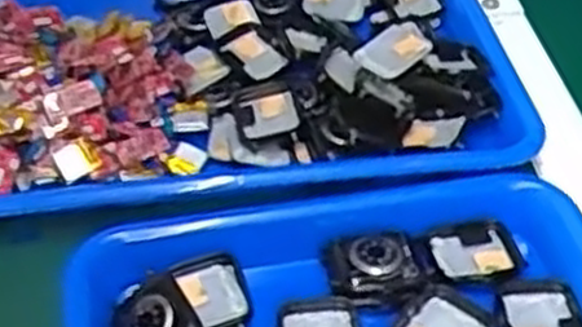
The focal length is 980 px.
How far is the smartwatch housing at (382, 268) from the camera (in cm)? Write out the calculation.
Opposite edges: (327, 273), (429, 274)
Real span ≈ 5.0 cm
Span in pixels = sqrt((429 - 327)^2 + (274 - 273)^2) = 102 px
Depth = focal length * real span / span in pixels = 980 * 5.0 / 102 = 48.0 cm
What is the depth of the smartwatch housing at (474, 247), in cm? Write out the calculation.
Opposite edges: (429, 249), (518, 249)
Real span ≈ 4.5 cm
Span in pixels = 518 - 429 = 89 px
Depth = focal length * real span / span in pixels = 980 * 4.5 / 89 = 49.6 cm
